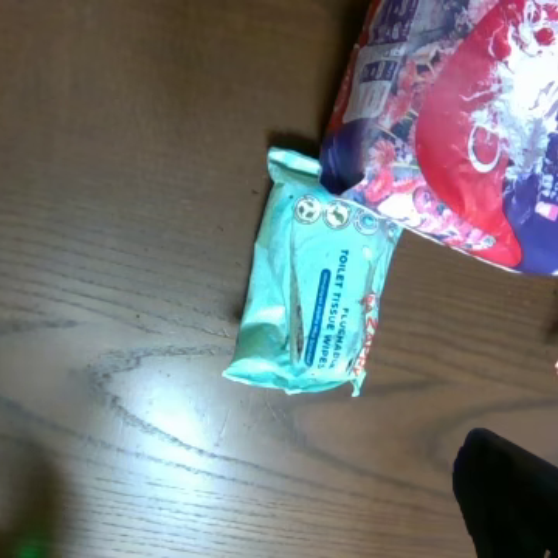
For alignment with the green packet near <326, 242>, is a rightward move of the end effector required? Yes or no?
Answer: yes
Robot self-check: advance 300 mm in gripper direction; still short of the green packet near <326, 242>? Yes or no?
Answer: no
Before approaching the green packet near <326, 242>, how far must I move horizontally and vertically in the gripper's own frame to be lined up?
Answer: 55 mm right, then 20 mm down
